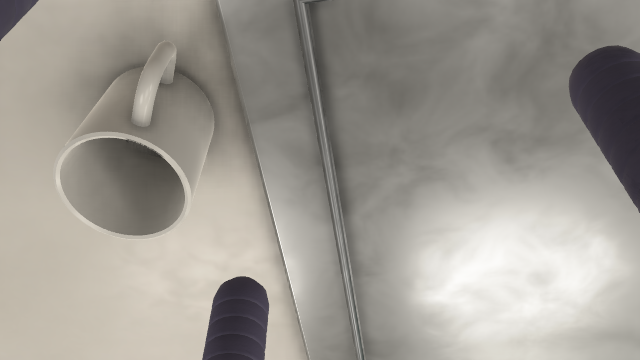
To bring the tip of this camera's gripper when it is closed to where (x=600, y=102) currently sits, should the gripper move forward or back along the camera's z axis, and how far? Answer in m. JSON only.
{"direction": "back", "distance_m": 0.026}

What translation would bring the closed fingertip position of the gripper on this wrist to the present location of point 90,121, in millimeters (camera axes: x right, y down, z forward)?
(-136, -19, 206)

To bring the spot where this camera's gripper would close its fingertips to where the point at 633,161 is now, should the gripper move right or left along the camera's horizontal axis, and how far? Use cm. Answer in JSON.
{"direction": "right", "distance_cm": 5.7}

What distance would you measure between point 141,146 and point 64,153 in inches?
4.02

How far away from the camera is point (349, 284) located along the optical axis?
487 mm

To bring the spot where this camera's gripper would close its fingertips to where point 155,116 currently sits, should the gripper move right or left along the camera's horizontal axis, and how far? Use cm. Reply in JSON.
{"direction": "left", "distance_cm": 9.9}

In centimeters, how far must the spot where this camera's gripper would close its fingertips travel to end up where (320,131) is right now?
25.7

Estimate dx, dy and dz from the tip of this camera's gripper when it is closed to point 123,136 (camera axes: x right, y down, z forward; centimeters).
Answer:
(-11.0, -0.9, 18.9)

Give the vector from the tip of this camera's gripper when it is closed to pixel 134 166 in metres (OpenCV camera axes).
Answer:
(-0.135, 0.006, 0.287)

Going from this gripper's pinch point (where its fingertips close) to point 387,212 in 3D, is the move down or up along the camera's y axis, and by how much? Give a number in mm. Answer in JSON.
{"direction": "down", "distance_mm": 42}

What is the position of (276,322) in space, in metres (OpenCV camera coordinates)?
(-0.043, 0.140, 0.566)

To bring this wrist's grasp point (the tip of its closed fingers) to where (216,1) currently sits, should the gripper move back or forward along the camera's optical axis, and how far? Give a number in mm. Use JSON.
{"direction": "forward", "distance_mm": 223}

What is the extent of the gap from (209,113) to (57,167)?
0.361 feet

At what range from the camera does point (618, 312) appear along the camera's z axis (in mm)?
521

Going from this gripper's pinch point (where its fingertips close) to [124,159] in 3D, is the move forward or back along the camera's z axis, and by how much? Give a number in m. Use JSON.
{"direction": "forward", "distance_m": 0.285}

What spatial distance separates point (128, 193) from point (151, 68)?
4.46 inches

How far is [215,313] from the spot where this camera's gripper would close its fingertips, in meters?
0.07

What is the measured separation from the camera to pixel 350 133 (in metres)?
0.42

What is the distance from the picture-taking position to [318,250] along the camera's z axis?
48.9 cm

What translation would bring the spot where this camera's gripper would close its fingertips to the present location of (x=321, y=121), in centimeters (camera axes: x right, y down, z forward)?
(0.3, -2.3, 25.2)
